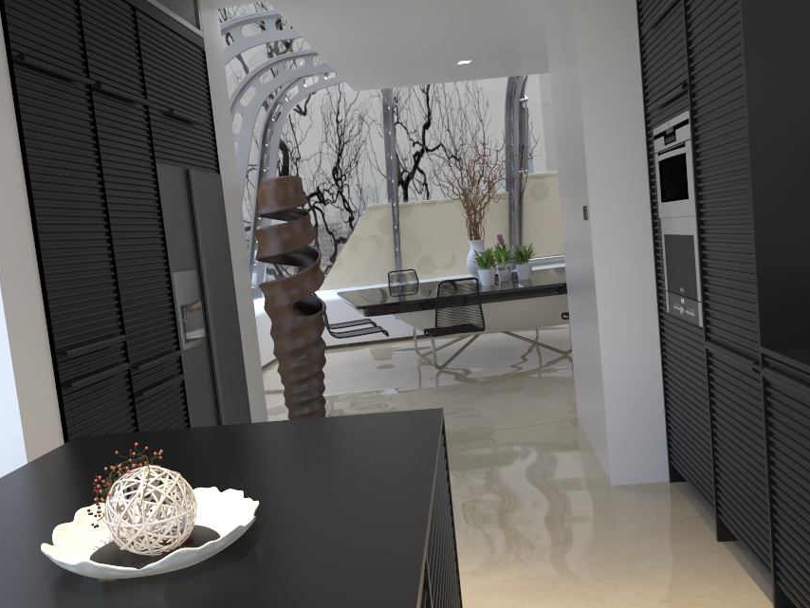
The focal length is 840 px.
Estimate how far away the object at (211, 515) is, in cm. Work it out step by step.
Endpoints: (41, 552), (254, 516)
Physical size ≈ 34.4 cm
Size in pixels = √((254 - 41)² + (552 - 516)²) = 216 px
Depth = focal length × physical size / size in pixels = 840 × 34.4 / 216 = 133.8 cm
